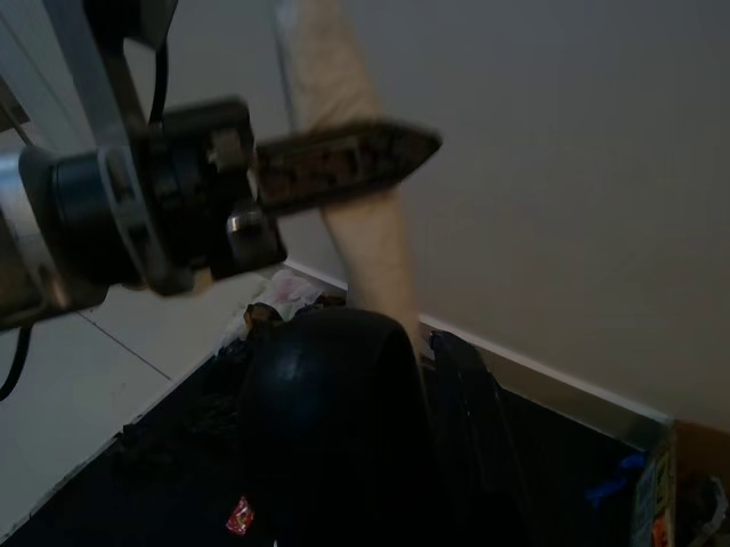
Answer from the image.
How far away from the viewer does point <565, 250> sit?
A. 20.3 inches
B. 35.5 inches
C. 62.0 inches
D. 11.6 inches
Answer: A
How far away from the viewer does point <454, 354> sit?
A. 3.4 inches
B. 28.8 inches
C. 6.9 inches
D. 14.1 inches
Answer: A
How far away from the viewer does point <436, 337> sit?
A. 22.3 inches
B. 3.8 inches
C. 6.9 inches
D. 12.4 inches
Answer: B
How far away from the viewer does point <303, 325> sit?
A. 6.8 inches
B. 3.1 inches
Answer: B
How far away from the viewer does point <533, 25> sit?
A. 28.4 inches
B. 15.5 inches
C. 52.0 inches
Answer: B
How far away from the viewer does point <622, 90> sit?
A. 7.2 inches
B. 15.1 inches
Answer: B
